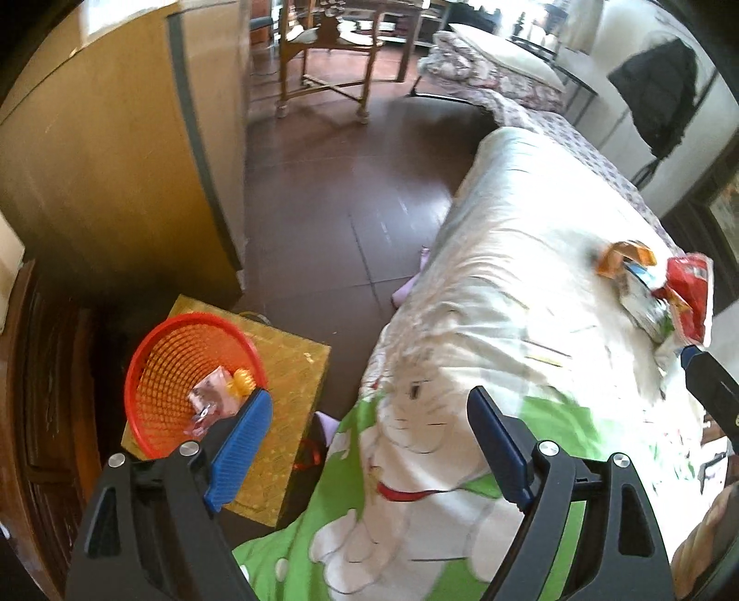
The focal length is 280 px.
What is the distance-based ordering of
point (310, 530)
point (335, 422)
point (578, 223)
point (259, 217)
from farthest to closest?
1. point (259, 217)
2. point (335, 422)
3. point (578, 223)
4. point (310, 530)

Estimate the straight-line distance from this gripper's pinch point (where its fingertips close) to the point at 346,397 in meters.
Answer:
0.55

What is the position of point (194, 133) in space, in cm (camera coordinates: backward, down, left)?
(-30.2, -26.9, 26.3)

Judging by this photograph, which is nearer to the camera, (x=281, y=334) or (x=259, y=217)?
(x=281, y=334)

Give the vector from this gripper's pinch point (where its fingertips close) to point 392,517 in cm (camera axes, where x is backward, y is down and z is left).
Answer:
(-1.5, 9.3, -1.5)

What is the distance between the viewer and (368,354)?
2.322ft

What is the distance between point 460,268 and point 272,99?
1.65m

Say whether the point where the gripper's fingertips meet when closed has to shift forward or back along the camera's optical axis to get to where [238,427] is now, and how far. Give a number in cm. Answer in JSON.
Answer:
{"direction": "back", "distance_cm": 4.7}

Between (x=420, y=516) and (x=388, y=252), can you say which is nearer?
(x=420, y=516)

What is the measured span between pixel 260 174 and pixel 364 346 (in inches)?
29.91

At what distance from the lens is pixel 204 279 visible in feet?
1.99

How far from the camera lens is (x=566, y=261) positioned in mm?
231

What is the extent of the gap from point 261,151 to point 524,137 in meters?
1.03

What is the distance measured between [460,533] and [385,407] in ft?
0.49

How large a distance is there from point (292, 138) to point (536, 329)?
1260mm

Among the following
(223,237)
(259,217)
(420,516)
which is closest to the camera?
(420,516)

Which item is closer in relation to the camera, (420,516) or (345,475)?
(420,516)

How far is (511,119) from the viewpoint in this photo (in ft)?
2.79

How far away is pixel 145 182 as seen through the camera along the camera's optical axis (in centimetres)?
32.4

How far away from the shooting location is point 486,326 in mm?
189

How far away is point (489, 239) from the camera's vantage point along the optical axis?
238 millimetres

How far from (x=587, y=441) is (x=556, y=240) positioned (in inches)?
8.13

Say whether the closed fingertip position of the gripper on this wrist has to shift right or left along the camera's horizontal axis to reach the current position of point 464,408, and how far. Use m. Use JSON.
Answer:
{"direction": "right", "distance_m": 0.055}

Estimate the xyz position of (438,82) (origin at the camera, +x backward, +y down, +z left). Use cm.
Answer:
(-108.0, -119.0, -35.4)

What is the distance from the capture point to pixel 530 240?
234 millimetres

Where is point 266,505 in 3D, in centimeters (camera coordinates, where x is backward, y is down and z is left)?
(-38.5, 32.9, 17.8)

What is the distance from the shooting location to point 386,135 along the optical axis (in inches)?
45.25
